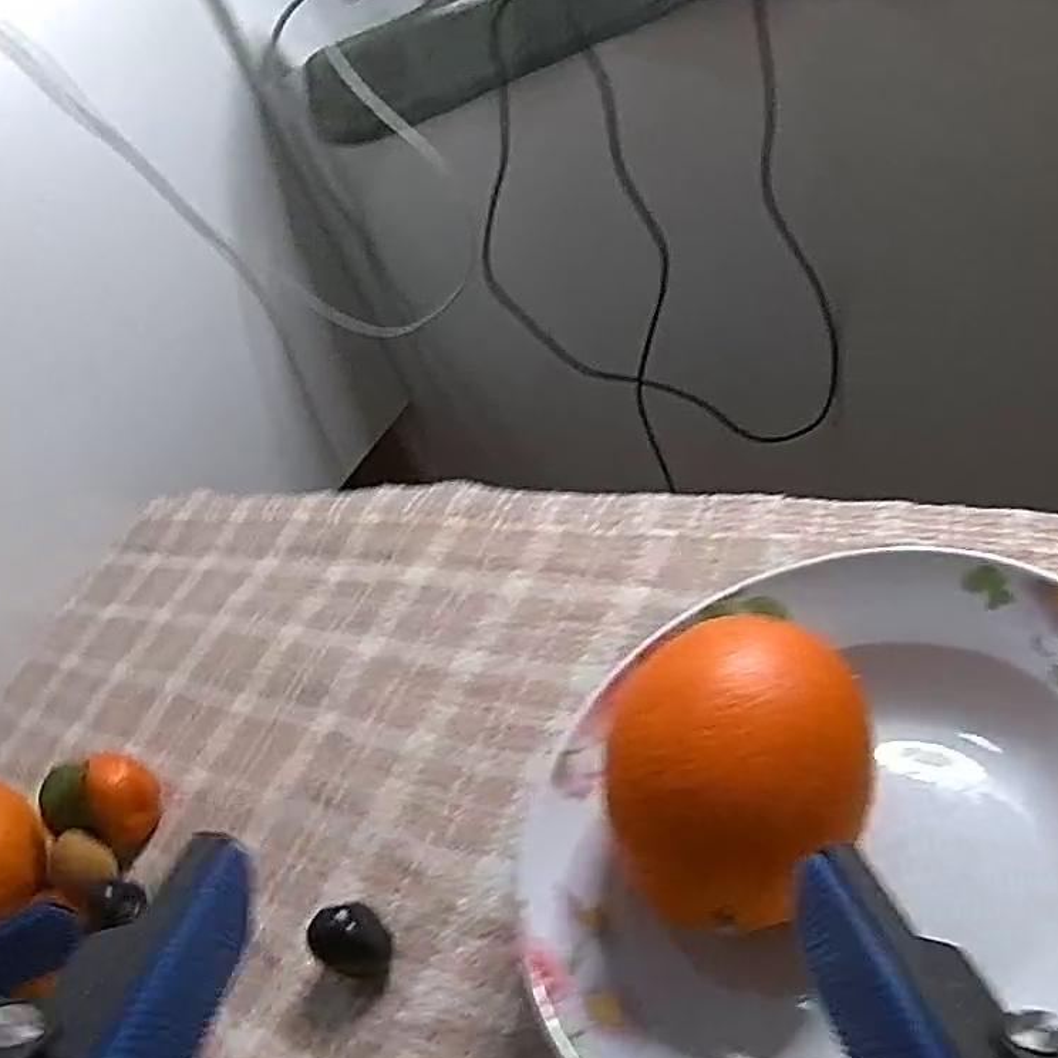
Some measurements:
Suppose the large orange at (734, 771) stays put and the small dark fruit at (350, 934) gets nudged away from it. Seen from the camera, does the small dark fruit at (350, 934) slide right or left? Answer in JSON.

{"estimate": "left"}

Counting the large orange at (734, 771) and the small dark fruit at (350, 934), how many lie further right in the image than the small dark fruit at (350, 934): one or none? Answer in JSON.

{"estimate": "one"}

